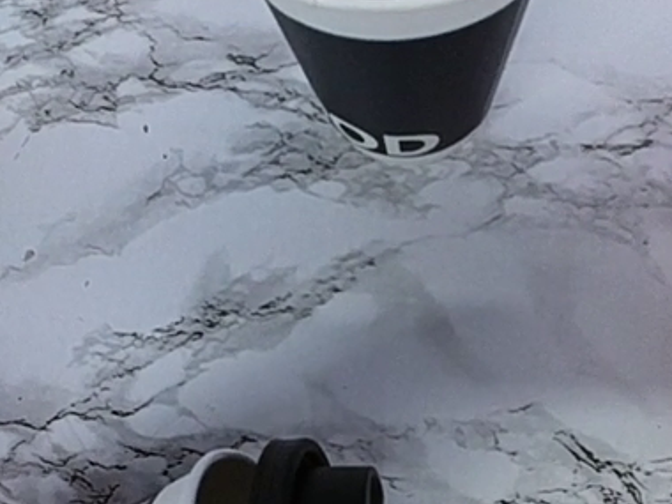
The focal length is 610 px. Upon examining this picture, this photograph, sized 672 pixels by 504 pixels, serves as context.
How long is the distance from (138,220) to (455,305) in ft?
0.416

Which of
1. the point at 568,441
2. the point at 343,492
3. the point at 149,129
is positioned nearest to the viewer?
the point at 343,492

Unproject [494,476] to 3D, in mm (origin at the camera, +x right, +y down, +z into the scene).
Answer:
(52, 75, 191)

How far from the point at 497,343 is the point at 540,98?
3.90 inches

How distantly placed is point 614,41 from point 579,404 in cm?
15.1

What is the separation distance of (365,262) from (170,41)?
0.449 ft

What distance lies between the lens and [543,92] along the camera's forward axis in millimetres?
227

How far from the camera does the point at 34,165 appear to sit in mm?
251

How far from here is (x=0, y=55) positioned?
0.274 meters

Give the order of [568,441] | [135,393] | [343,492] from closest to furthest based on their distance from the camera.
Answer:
[343,492], [568,441], [135,393]

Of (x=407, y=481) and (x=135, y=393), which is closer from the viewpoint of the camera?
(x=407, y=481)

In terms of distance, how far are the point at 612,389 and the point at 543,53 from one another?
0.447ft

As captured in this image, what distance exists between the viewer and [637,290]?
0.659 feet

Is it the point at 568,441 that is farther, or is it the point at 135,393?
the point at 135,393

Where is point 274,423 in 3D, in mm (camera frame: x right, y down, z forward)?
(-22, 59, 206)

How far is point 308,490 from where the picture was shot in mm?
135

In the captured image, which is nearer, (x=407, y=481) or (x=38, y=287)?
(x=407, y=481)

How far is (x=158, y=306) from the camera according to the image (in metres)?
0.223

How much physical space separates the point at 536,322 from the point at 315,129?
0.111 m

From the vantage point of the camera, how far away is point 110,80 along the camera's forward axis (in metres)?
0.257

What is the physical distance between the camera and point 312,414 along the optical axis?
0.205 metres

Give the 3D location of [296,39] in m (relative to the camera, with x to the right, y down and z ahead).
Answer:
(-0.011, -0.057, 0.157)

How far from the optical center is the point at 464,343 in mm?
205
